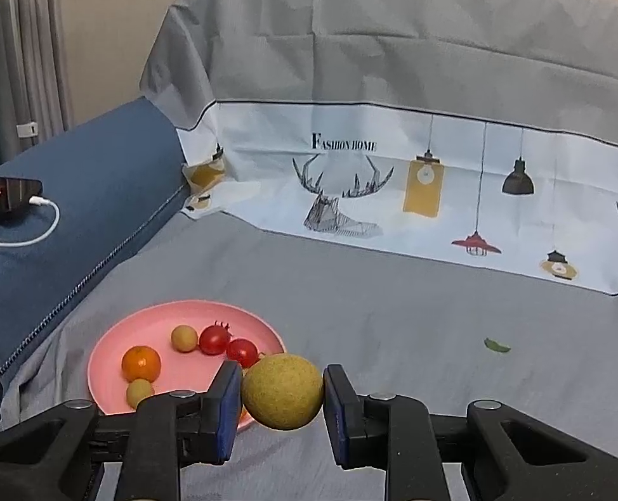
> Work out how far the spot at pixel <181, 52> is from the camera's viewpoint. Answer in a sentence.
It's roughly 31.8 inches from the lens.
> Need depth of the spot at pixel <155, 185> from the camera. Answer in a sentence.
I'd say 28.1 inches.
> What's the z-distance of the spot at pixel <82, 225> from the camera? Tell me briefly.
Depth: 20.8 inches.
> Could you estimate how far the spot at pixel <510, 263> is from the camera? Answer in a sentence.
The spot at pixel <510, 263> sits about 26.8 inches away.
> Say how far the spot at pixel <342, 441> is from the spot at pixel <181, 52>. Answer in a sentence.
My estimate is 33.7 inches.
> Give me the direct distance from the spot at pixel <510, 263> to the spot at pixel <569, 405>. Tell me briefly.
About 11.3 inches, straight-line.
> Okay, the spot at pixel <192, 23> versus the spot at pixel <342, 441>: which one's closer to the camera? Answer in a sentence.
The spot at pixel <342, 441> is closest.
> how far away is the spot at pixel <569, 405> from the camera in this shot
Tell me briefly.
About 17.1 inches from the camera.
